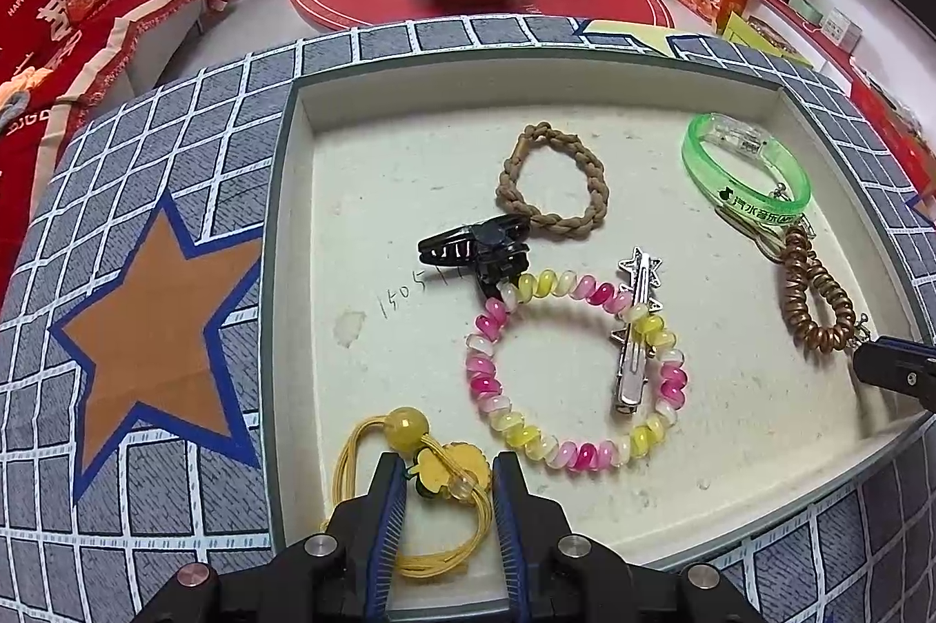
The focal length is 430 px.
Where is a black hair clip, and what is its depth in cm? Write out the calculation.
Location: (488, 247)
Opposite edges: (470, 224), (490, 297)
Apparent span = sqrt((490 - 470)^2 + (297 - 224)^2) = 76 px
Physical span: about 2.5 cm
Distance = focal length * physical span / apparent span = 430 * 2.5 / 76 = 14.1 cm
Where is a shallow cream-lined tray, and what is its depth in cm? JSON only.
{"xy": [389, 154], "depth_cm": 17.5}
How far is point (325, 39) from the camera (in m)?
0.226
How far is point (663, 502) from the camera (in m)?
0.123
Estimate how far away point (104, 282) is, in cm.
16.4
